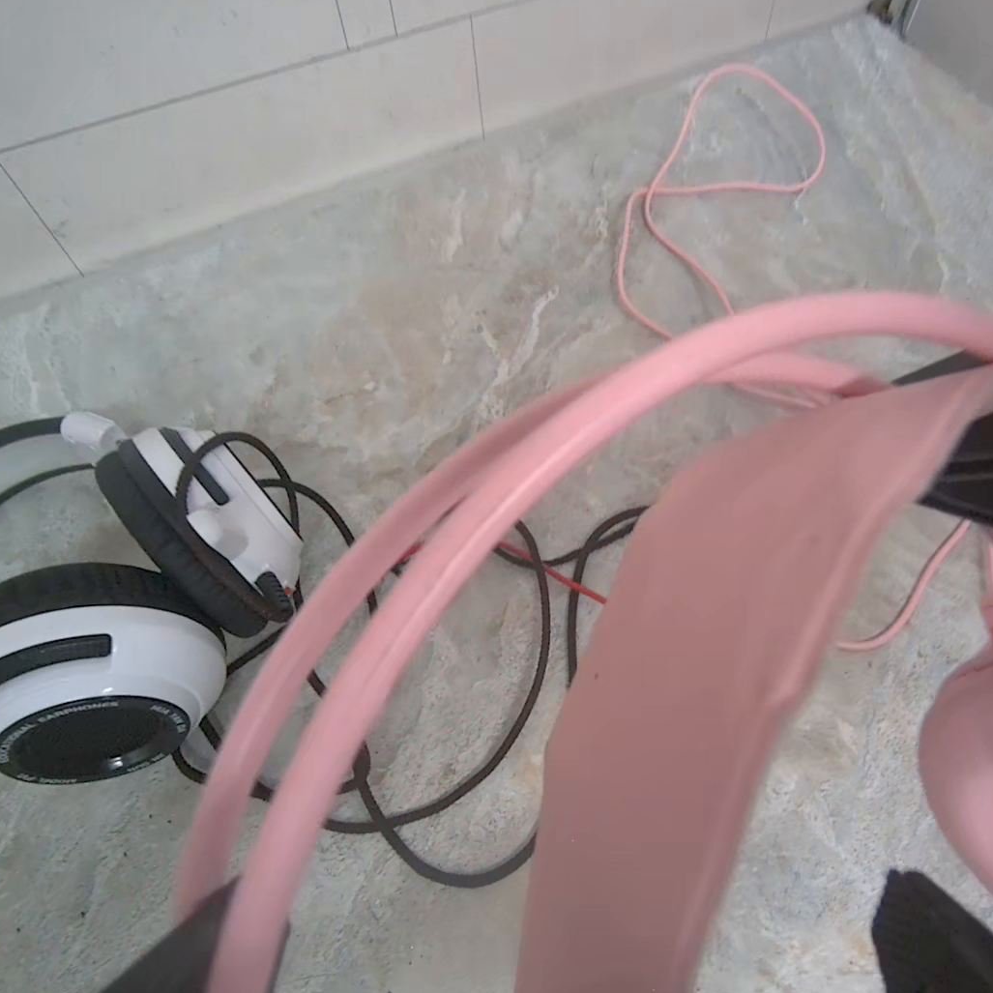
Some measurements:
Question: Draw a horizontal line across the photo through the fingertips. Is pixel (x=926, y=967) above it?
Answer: no

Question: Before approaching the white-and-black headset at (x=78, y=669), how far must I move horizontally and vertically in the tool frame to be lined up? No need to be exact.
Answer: 7 inches to the left, then 3 inches down

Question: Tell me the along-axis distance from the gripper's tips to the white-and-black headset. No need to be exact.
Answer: 6 inches

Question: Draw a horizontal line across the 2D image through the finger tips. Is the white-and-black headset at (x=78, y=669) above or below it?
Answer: above

